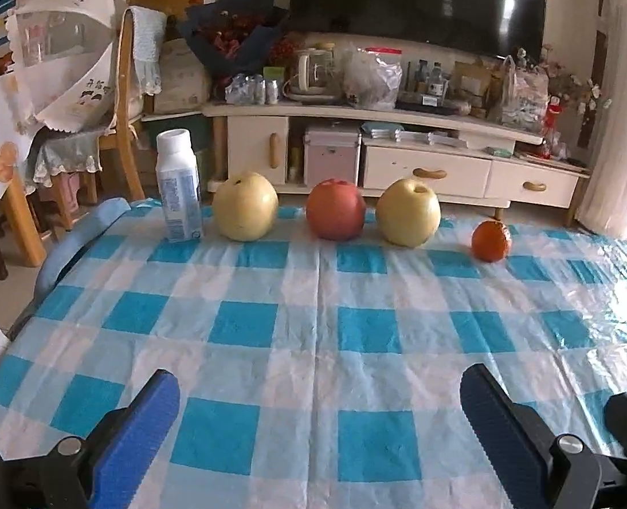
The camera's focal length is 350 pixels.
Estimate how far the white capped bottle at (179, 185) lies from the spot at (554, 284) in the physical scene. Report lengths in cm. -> about 46.7 centimeters
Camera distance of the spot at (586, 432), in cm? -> about 19.4 centimeters
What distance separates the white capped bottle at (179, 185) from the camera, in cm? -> about 37.7 centimeters
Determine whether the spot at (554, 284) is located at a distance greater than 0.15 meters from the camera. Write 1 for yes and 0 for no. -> 1
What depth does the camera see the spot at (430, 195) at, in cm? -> about 39.3 centimeters
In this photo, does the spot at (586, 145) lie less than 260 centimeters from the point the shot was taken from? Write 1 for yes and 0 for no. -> 1
